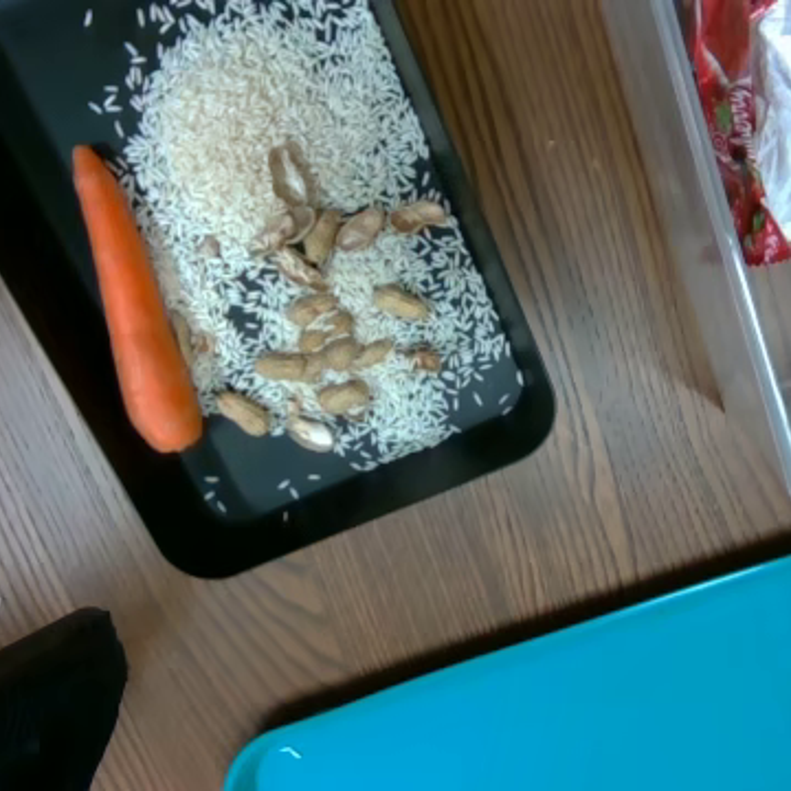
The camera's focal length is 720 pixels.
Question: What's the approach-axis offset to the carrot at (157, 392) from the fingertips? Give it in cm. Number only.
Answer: 20.8

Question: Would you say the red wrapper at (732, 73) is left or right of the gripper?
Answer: right

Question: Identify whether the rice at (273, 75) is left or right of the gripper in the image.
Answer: left

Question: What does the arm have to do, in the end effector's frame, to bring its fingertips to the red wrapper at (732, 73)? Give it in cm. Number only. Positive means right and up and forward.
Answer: 10.3, 6.4, 22.8

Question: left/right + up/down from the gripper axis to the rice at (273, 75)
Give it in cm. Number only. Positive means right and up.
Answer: -8.0, 6.3

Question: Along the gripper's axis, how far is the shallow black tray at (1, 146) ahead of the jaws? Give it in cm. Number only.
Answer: 24.5

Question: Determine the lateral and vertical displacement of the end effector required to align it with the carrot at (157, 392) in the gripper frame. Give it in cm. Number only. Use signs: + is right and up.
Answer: -13.4, -6.2

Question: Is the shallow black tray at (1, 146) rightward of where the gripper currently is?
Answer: No.

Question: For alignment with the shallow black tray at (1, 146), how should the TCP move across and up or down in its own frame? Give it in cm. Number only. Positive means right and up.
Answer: -19.7, 3.6

